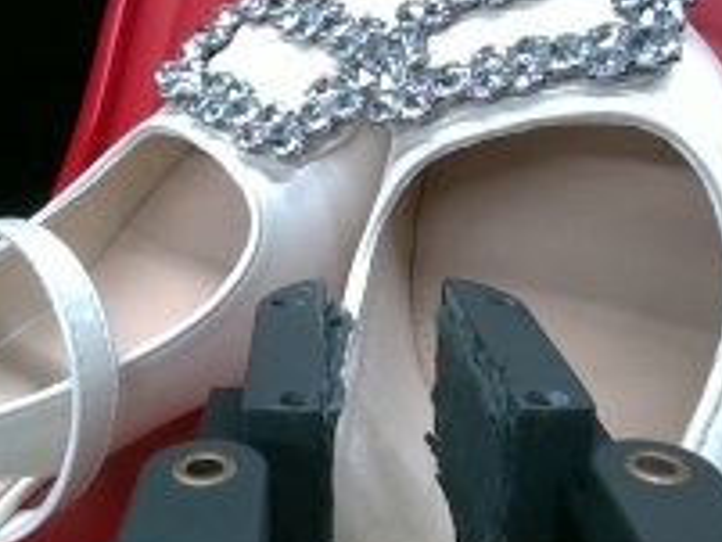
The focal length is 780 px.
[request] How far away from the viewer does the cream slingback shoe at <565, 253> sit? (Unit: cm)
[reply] 16.7
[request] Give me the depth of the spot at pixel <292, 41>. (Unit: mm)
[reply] 176
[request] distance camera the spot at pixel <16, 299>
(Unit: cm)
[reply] 18.8
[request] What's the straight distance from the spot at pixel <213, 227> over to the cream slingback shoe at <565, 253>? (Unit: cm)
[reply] 8.6
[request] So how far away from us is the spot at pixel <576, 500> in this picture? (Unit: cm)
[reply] 7.8
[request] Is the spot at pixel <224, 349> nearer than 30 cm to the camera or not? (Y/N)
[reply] Y
